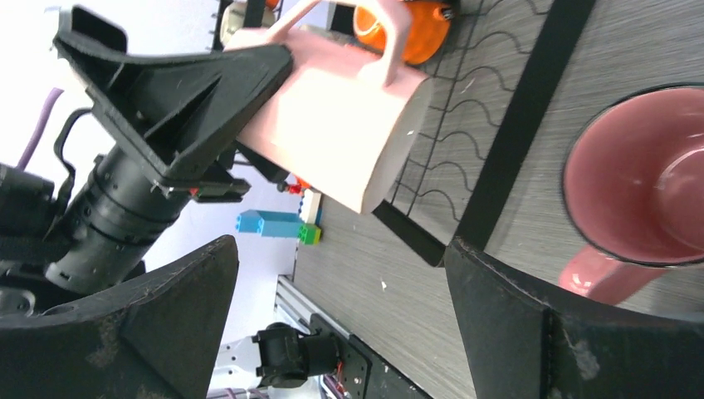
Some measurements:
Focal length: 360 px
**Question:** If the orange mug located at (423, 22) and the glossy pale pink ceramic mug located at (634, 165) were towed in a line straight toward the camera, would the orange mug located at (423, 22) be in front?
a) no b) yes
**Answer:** a

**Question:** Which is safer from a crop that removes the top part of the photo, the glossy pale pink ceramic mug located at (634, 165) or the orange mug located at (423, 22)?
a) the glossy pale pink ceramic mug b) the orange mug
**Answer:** a

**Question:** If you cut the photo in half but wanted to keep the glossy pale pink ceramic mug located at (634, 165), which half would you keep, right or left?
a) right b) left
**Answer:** a

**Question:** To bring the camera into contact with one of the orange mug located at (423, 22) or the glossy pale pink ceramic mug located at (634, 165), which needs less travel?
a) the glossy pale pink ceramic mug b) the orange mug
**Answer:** a

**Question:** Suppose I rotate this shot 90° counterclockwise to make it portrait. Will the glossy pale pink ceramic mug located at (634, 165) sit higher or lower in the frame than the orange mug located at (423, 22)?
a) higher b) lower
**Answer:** a

